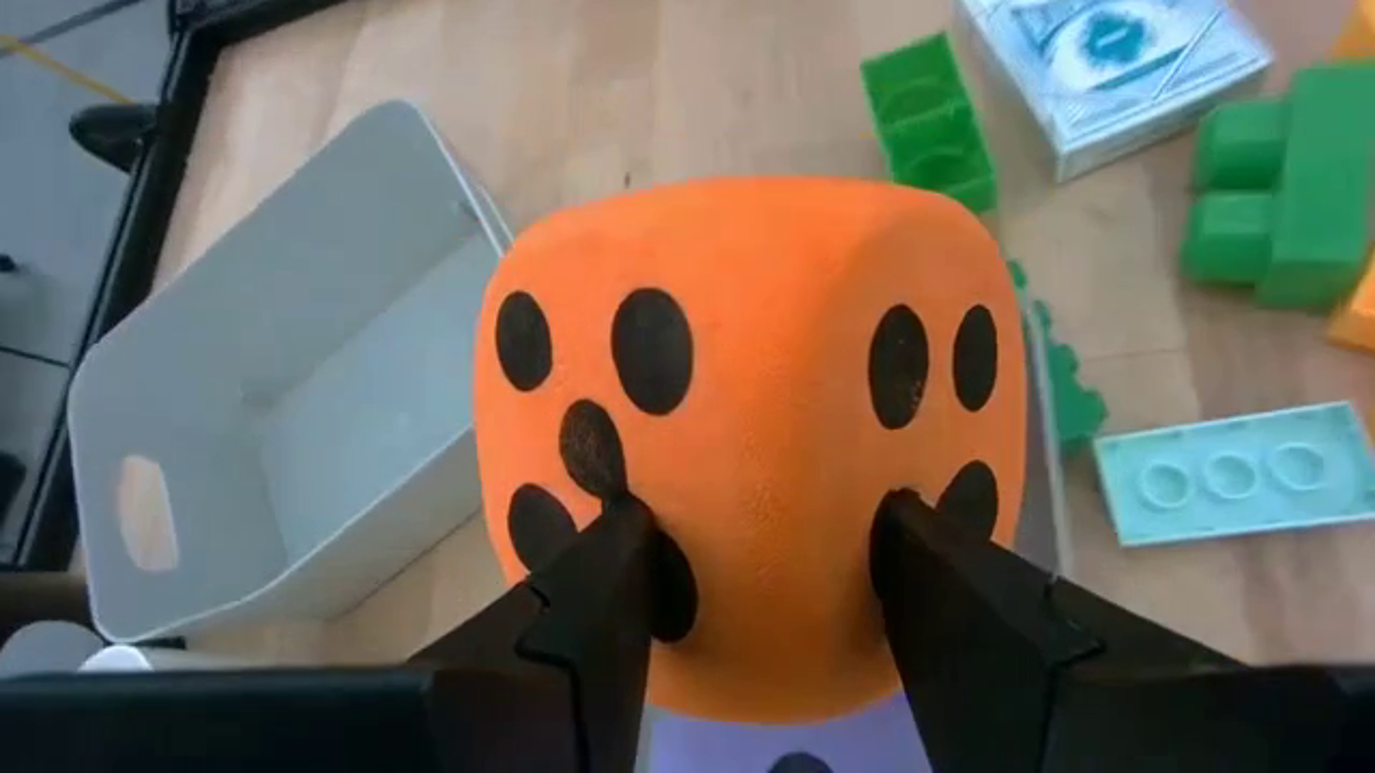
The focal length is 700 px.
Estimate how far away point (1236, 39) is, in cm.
22.9
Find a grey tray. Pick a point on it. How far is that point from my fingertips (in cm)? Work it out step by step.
Where the fingertips would meet: at (758, 514), depth ≈ 11.0 cm
Grey tray: at (282, 398), depth ≈ 34.9 cm
Ahead = object depth − fingertip depth = 34.9 − 11.0 = 23.9 cm
Right of the fingertips ≈ -21.8 cm
Down from the fingertips ≈ -1.6 cm
Straight-line distance = √(ahead² + right² + down²) = √(23.9² + (-21.8)² + (-1.6)²) = 32.4 cm
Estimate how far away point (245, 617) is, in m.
0.252
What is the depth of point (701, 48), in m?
0.335
